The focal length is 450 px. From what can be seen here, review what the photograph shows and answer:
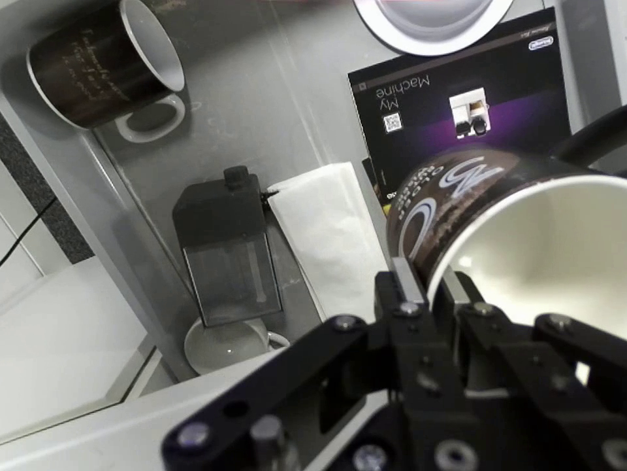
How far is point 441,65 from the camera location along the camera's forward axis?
451 mm

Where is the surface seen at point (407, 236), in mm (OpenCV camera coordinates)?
(39, 0, 183)

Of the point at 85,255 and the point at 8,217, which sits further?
the point at 85,255

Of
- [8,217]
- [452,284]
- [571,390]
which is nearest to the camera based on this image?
[571,390]

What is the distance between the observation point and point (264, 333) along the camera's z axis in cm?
53.8

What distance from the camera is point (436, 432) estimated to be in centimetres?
7.3

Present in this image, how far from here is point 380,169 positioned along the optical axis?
493mm

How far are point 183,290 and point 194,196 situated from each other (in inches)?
6.34

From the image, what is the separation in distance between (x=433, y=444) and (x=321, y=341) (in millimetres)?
47

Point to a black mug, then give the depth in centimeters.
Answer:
[542, 243], 21.5 centimeters

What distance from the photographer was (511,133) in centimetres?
47.0

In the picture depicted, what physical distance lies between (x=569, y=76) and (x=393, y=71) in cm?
17.8

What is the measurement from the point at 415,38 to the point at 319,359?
41.6cm

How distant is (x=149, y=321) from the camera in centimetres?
50.7

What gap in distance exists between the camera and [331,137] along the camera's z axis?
486 millimetres

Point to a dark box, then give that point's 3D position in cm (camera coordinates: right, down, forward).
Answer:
[444,105], at (13.8, -13.7, 46.5)

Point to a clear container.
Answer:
(228, 268)

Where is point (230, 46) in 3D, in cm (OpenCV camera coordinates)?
(-8.3, -19.2, 45.8)

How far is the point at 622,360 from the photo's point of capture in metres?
0.100

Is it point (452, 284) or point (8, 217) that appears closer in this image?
point (452, 284)
